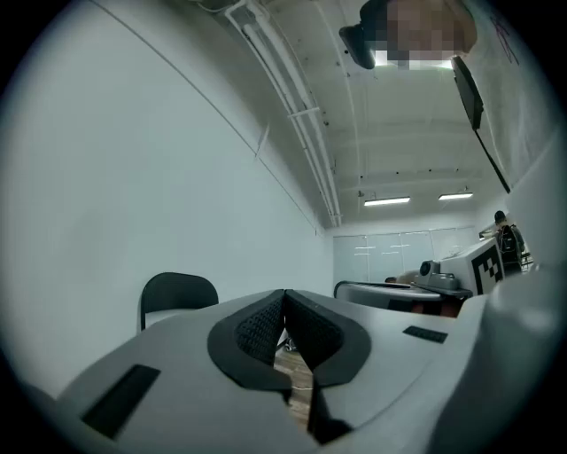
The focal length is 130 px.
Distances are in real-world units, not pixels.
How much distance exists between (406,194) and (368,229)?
1.521 m

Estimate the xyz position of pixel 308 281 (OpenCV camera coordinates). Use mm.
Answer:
(487, 1002, 2327)

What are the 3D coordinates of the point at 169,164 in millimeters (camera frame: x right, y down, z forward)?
(-567, -315, 524)

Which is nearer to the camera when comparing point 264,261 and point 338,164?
point 264,261

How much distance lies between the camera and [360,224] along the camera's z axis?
3.600 metres

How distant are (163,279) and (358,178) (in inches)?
147.42

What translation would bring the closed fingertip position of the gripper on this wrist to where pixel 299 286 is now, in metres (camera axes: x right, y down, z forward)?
(0.246, 0.850, 1.798)

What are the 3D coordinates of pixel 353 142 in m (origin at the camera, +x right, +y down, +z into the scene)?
(1.376, -1.621, 2.146)

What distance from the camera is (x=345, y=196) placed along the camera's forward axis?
141.00 inches

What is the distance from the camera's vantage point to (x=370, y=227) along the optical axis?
3.437 meters

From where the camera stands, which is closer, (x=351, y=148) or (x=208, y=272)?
(x=208, y=272)

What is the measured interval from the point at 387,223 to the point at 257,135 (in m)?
3.933

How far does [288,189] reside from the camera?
5.782 feet

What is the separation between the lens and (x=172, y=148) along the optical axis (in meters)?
0.522

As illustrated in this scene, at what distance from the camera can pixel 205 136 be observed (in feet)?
2.258

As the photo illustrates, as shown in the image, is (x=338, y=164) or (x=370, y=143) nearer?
(x=370, y=143)

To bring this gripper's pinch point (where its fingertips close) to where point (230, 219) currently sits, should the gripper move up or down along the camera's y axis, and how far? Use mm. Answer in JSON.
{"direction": "up", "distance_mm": 104}

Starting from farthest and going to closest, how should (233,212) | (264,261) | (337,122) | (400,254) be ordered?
1. (400,254)
2. (337,122)
3. (264,261)
4. (233,212)

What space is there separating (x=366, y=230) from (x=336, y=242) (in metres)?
0.935

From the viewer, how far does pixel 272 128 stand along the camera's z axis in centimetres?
142.7

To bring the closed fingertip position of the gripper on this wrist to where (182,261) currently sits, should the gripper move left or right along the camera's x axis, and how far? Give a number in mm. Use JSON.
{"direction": "left", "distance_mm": 515}

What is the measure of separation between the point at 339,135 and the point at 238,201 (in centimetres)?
231.9

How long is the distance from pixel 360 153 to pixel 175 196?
10.200ft

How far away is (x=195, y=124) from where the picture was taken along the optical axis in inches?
24.23

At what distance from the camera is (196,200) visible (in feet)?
2.197

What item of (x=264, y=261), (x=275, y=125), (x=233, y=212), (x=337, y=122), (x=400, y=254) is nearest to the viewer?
(x=233, y=212)

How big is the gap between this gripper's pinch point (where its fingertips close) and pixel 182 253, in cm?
70.8
